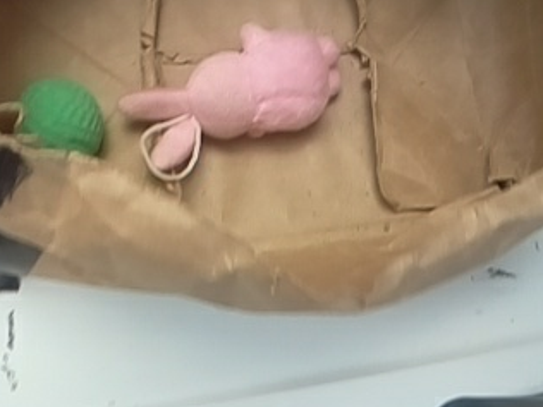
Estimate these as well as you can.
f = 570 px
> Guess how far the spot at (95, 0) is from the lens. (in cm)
27.2 cm
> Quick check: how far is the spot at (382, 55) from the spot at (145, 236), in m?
0.197 m
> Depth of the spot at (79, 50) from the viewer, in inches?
10.6 in
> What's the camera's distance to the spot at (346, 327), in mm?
274 mm
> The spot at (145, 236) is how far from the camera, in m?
0.140 m
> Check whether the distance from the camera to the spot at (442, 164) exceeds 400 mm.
no
